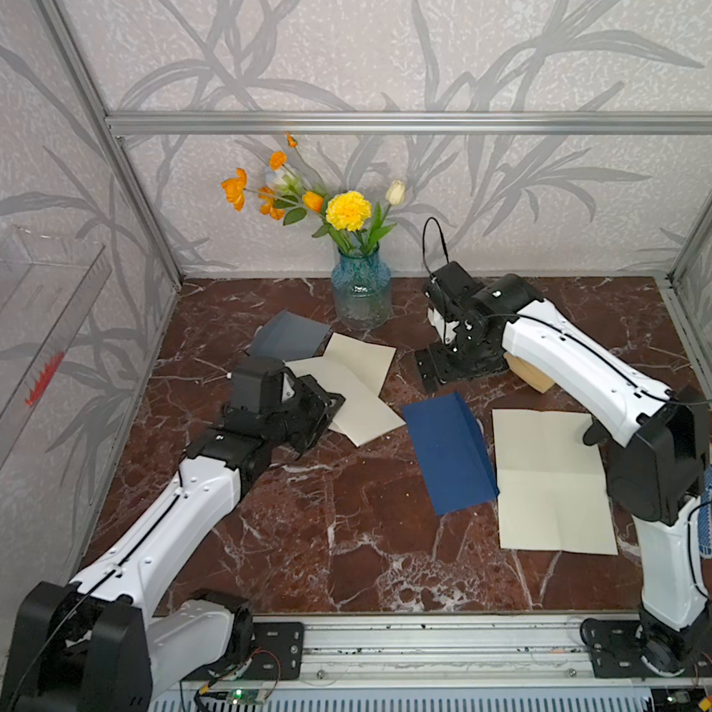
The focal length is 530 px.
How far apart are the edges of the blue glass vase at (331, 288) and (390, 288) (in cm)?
12.0
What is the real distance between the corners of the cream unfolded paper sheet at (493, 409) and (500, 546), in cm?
24.9
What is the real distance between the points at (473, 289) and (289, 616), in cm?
55.5
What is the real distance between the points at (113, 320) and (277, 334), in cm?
31.6
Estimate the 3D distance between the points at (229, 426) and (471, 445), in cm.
47.5
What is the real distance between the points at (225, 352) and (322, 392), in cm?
43.3
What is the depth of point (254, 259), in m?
1.244
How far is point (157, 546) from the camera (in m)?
0.473
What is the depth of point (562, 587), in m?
0.809
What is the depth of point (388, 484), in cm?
91.6
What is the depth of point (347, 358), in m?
1.084
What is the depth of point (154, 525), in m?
0.486
